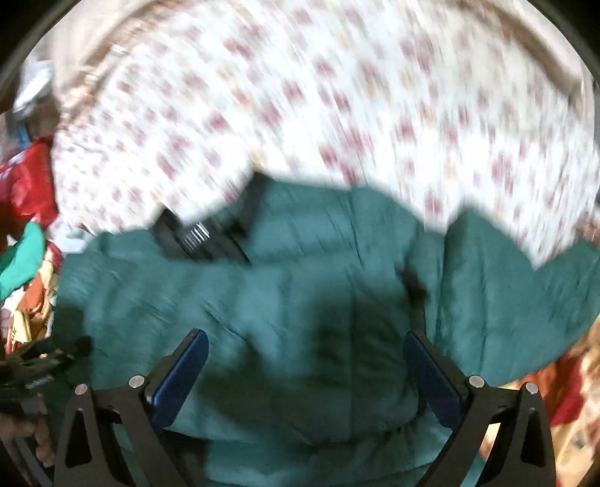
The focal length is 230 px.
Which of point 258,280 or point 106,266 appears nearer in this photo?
point 258,280

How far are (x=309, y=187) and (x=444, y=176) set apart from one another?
0.189 meters

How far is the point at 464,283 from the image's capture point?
0.152 meters

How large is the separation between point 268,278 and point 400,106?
28.4 cm

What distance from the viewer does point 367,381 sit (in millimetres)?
145

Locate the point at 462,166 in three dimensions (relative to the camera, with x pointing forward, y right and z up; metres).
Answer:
(0.247, 0.226, 0.139)

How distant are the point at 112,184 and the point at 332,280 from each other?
1.472 feet

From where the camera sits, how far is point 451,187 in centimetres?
25.1

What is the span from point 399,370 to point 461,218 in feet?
0.484

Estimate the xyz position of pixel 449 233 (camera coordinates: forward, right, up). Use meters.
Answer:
(0.188, 0.141, 0.030)

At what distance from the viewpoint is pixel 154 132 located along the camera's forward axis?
0.285 metres

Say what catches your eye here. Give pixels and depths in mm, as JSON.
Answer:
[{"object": "jacket", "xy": [300, 262], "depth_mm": 210}]

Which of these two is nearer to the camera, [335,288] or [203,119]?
[335,288]

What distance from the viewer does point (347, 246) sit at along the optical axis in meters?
0.208

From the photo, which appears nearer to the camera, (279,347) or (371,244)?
(279,347)

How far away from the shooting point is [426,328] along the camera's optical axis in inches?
6.08

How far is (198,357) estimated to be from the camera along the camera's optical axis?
0.313 feet

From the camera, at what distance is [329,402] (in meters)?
0.139
